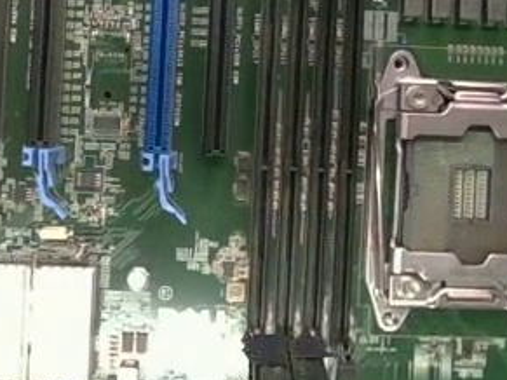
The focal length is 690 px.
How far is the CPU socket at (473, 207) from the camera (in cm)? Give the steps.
Real span ≈ 8.2 cm
Edge pixels: (471, 307), (476, 83)
Span in the image = √((476 - 471)² + (307 - 83)²) = 224 px
Depth = focal length × real span / span in the image = 690 × 8.2 / 224 = 25.3 cm
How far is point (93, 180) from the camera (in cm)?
24.7
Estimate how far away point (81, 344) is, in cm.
24.2
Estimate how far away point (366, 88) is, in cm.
25.3
